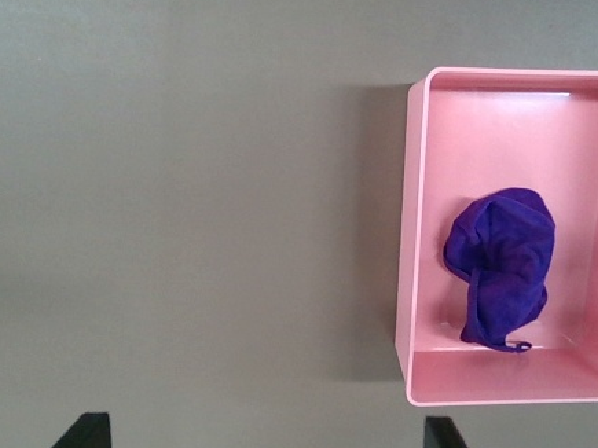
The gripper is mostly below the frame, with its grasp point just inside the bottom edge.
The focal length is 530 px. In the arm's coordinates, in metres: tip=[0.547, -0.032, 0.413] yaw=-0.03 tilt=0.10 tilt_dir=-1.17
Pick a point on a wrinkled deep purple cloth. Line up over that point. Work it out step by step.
Wrinkled deep purple cloth: at (502, 238)
Spot straight below the gripper: (277, 209)
Offset right in the picture ≈ 0.230 m
Offset up in the picture ≈ -0.027 m
Picture right, in the arm's axes = (cos(yaw), sin(yaw)) = (cos(-0.03), sin(-0.03)) = (1.000, -0.030)
Picture up, in the arm's axes = (-sin(yaw), cos(yaw)) = (0.030, 1.000)
Move = offset right · picture right + offset up · picture up = 0.230 · (1.000, -0.030) + (-0.027) · (0.030, 1.000) = (0.229, -0.034) m
New position = tip + move = (0.547, -0.032) + (0.229, -0.034) = (0.776, -0.066) m
Length of the move = √(0.229² + (-0.034)²) = 0.232 m
Lined up already (within 0.02 m)? 0.232 ≥ 0.02, so no
